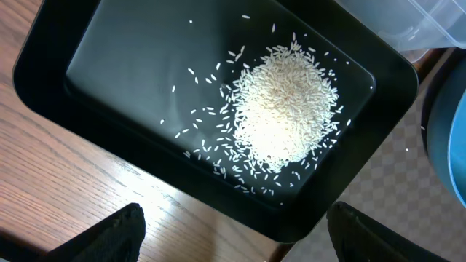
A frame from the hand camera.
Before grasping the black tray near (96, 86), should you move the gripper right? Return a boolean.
False

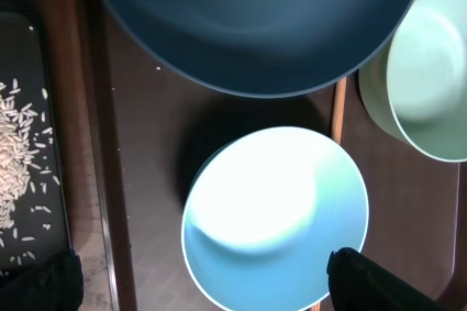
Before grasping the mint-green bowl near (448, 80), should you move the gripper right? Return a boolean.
True

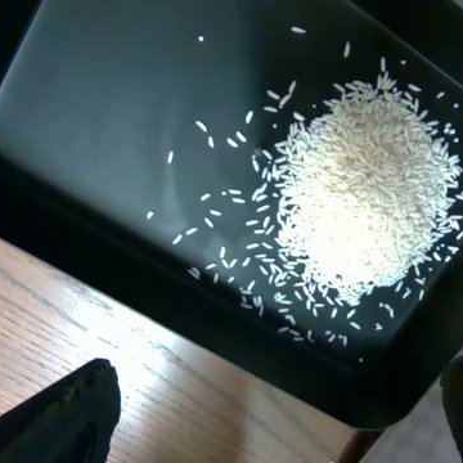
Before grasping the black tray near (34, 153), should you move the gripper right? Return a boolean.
False

